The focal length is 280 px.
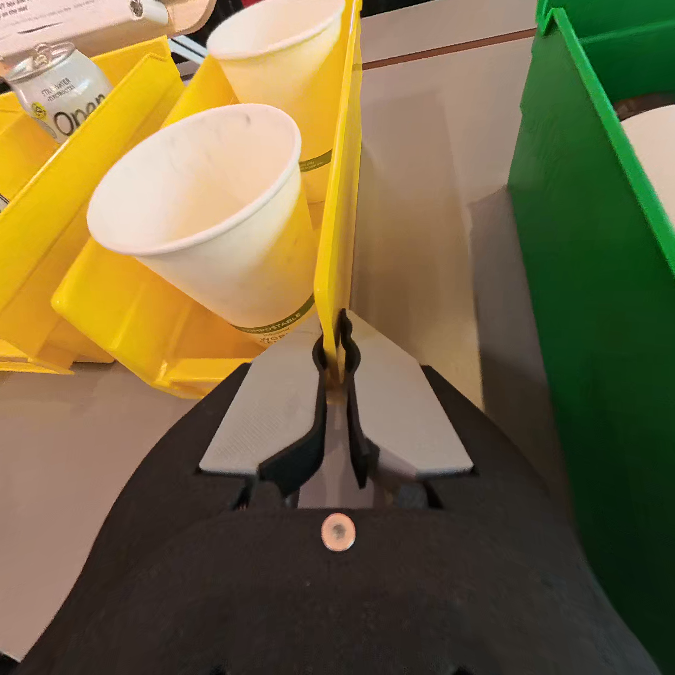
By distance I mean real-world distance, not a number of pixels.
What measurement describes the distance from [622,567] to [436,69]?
1.478ft

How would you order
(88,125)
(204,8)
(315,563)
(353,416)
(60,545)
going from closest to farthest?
(315,563), (353,416), (60,545), (88,125), (204,8)

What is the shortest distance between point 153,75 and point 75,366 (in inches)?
10.11

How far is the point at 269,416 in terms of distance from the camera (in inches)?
3.00

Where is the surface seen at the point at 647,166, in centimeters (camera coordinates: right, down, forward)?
(12.4, -6.9, 11.4)

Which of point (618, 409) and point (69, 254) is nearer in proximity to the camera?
point (618, 409)

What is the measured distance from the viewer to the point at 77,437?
200mm

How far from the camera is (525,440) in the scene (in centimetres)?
14.3

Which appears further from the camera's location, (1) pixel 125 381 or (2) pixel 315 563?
(1) pixel 125 381

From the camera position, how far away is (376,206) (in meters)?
0.244

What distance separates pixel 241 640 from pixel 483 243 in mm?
229

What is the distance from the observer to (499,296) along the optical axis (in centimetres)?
18.1

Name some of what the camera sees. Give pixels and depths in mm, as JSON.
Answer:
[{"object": "green bin", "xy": [591, 255], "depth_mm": 101}, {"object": "can", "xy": [62, 98], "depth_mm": 204}, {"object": "yellow bin", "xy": [341, 182], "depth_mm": 119}]

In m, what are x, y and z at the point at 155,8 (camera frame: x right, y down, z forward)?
(-0.167, -0.302, 0.260)

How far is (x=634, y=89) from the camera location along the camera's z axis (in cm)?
17.3

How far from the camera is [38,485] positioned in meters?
0.190

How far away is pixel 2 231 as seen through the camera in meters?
0.154

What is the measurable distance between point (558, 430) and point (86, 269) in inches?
8.92
